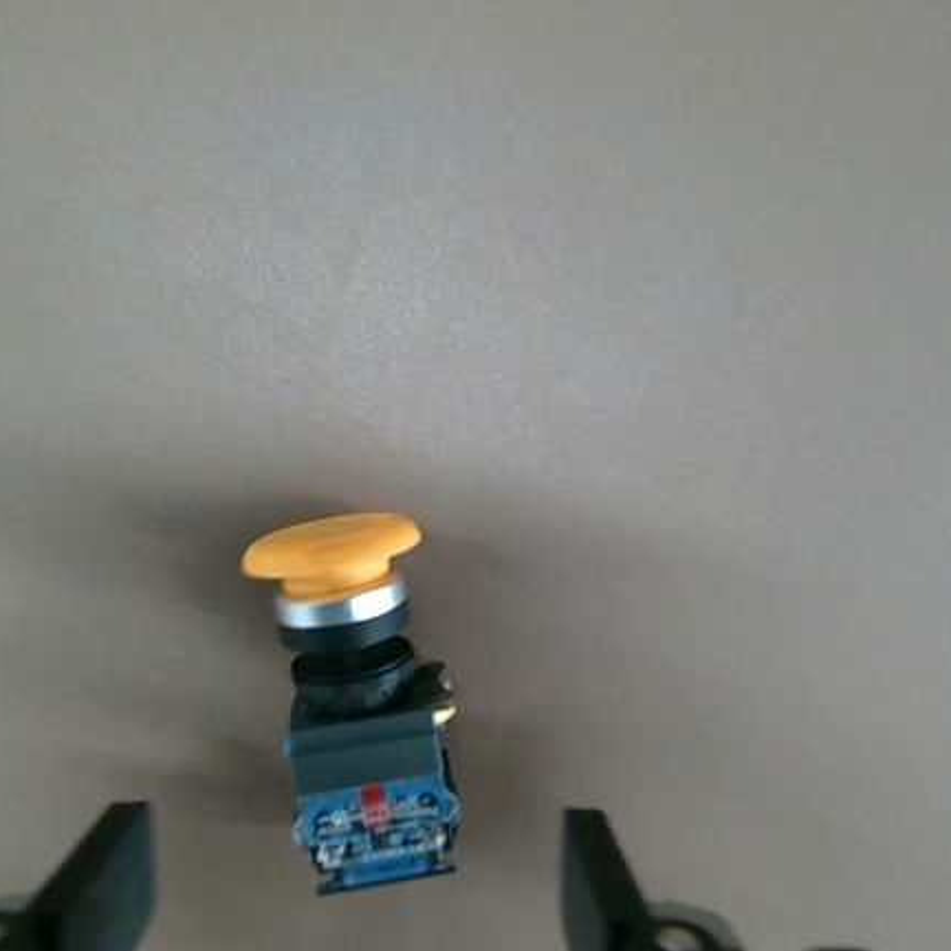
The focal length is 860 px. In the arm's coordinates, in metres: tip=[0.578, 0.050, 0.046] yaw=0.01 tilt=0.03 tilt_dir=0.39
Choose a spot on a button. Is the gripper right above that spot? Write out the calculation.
Button: at (346, 685)
Going straight down, the gripper lands at: (365, 805)
Error right in the image ≈ -0.004 m
Error up in the image ≈ 0.026 m
Image right, in the arm's axes = (cos(yaw), sin(yaw)) = (cos(0.01), sin(0.01)) = (1.000, 0.010)
Image up, in the arm's axes = (-sin(yaw), cos(yaw)) = (-0.010, 1.000)
Move = error right * image right + error up * image up = -0.004 * (1.000, 0.010) + 0.026 * (-0.010, 1.000) = (-0.004, 0.026) m
Target = tip + move = (0.578, 0.050) + (-0.004, 0.026) = (0.574, 0.076) m
Distance to move = sqrt((-0.004)^2 + 0.026^2) = 0.026 m
Lined up (within 0.02 m)? 0.026 >= 0.02, so no
